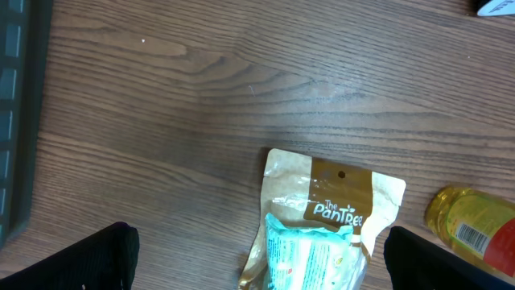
Input: Were the bottle at <469, 216> moved across to the gripper's other side, would it appear left of the gripper in the image?
Output: yes
Input: Suppose the bottle at <469, 216> is to be moved into the packet at <320, 193>'s column of the photo. Is the needed shift toward the left?
Output: yes
Input: Would pushing the packet at <320, 193> toward the gripper mean moving it rightward in the camera's view?
Output: no
